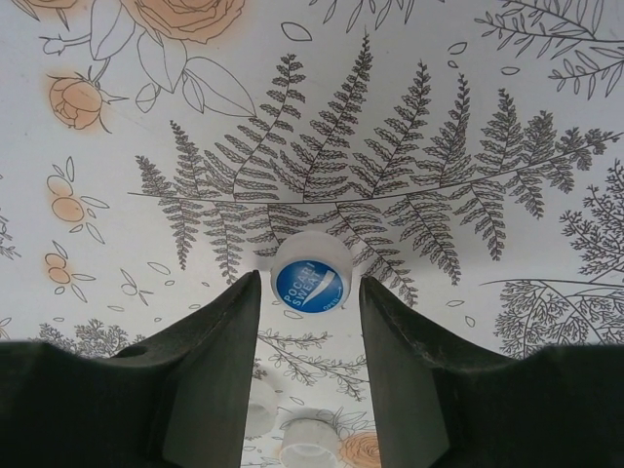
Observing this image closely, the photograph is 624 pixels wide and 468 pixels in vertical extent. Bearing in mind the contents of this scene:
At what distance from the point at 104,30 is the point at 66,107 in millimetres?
31

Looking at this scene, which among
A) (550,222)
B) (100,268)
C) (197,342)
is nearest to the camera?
(197,342)

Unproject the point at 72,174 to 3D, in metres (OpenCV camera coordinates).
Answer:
(-0.089, -0.022, 0.141)

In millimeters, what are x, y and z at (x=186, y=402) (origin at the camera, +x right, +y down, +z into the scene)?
(-21, 28, 62)

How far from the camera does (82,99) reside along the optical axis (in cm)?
12.6

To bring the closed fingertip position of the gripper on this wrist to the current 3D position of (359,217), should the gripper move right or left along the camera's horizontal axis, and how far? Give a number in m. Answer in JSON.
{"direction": "right", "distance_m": 0.018}

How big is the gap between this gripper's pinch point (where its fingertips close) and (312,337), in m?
0.037

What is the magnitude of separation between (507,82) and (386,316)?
77 millimetres

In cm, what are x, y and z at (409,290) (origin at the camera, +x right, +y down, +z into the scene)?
(3.9, 2.3, 15.4)

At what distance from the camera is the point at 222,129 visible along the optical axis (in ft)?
0.417

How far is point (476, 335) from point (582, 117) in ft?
0.306

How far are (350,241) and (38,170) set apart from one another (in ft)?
0.391

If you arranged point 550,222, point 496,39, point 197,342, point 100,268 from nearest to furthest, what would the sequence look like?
point 197,342
point 496,39
point 550,222
point 100,268

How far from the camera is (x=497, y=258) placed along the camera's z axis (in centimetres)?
14.3

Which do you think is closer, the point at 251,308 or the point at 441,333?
the point at 441,333

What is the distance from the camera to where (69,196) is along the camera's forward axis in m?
0.146

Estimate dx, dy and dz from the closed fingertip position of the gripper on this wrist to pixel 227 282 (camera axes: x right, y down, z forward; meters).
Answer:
(-0.034, 0.002, 0.011)

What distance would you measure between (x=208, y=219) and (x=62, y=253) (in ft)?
0.226

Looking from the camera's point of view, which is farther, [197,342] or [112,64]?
[112,64]

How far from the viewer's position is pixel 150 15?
11.1cm

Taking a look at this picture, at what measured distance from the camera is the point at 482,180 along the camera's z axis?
0.128 m

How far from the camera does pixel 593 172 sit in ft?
0.404

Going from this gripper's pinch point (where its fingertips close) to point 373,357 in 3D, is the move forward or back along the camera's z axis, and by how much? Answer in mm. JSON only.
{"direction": "back", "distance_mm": 38}

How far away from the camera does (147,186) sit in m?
0.141

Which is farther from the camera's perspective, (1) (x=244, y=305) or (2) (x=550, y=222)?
(2) (x=550, y=222)

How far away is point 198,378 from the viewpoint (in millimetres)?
68

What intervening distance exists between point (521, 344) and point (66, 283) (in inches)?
7.91
